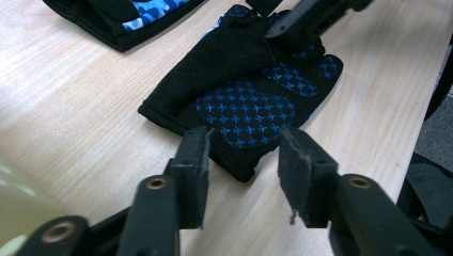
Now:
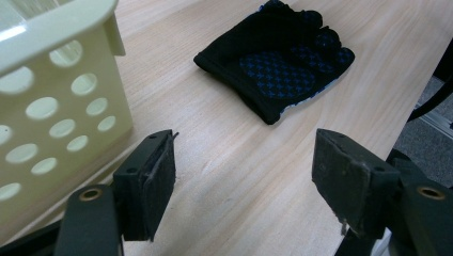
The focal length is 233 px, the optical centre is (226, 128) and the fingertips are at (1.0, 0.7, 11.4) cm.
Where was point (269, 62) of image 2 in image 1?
[234, 95]
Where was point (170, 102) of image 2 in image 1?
[115, 173]
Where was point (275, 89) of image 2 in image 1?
[244, 134]
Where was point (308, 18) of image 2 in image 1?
[280, 25]
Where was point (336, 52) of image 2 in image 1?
[318, 64]
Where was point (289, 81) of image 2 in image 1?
[261, 119]
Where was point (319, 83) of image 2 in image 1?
[302, 114]
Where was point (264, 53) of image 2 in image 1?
[228, 84]
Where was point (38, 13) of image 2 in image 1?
out of view
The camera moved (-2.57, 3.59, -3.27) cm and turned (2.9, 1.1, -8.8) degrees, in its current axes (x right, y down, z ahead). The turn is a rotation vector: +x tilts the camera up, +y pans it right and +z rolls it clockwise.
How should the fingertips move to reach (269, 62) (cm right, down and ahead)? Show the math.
Same point in image 1: (234, 95)
Lens distortion: small
Corrected for the turn = (234, 95) rotated by (-2.9, -1.1, 8.8) degrees = (234, 108)
Disparity in y = 108 − 62 = 46 px
Pixels from centre = 108 − 128 = -20 px
Depth = (focal length × move down − pixels from centre × move ahead) / disparity = (233 × 3.59 − (-20) × (-3.27)) / 46 = (836.47 − 65.4) / 46 = 771.07 / 46 = 16.8 cm
Right of the camera = (x − centre x) × depth / focal length = (269 − 226) × 16.8 / 233 = 3.1 cm
Down from the camera = (y − centre y) × depth / focal length = (62 − 128) × 16.8 / 233 = -4.8 cm
From the fingertips = (right, down, depth) − fingertips = (3.1, -4.8, 16.8) − (1.0, 0.7, 11.4) = (2.1, -5.5, 5.4) cm
Would the fingertips close on that exact spot? no
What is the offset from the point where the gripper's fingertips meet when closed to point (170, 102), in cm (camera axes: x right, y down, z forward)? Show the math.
Same point in image 1: (115, 173)
Lens distortion: small
Corrected for the turn = (115, 173) rotated by (-2.9, -1.1, 8.8) degrees = (102, 168)
Disparity in x = 102 − 170 = -68 px
Pixels from centre = 102 − 226 = -124 px
Depth = (focal length × move right − pixels from centre × move ahead) / disparity = (233 × (-2.57) − (-124) × (-3.27)) / (-68) = (-598.81 − 405.48) / (-68) = -1004.29 / (-68) = 14.8 cm
Right of the camera = (x − centre x) × depth / focal length = (170 − 226) × 14.8 / 233 = -3.6 cm
Down from the camera = (y − centre y) × depth / focal length = (102 − 128) × 14.8 / 233 = -1.7 cm
From the fingertips = (right, down, depth) − fingertips = (-3.6, -1.7, 14.8) − (1.0, 0.7, 11.4) = (-4.6, -2.4, 3.4) cm
Would the fingertips close on that exact spot? no
